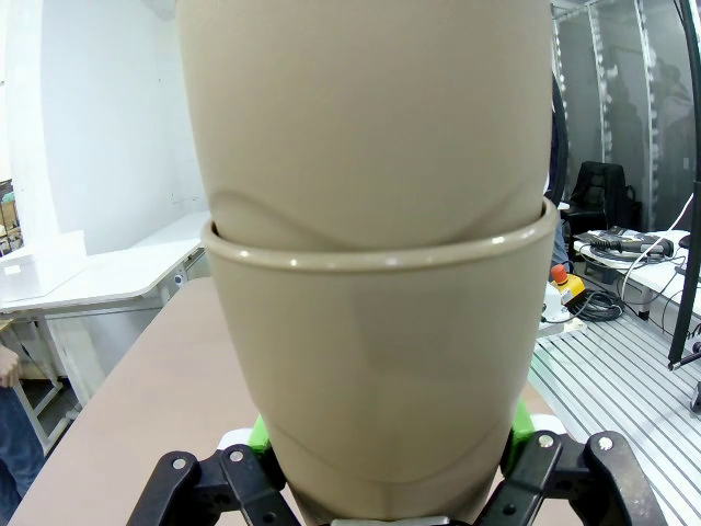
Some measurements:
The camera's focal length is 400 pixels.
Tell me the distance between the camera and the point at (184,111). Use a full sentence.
From the viewpoint of this photo, the point at (184,111) is 301.2 cm away.
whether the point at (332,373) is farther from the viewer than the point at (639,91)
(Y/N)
N
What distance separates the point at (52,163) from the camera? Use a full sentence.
The estimated depth of the point at (52,163) from the camera is 144.1 cm.
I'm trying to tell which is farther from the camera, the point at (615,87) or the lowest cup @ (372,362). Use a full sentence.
From the camera's viewpoint, the farther of the point at (615,87) and the lowest cup @ (372,362) is the point at (615,87).
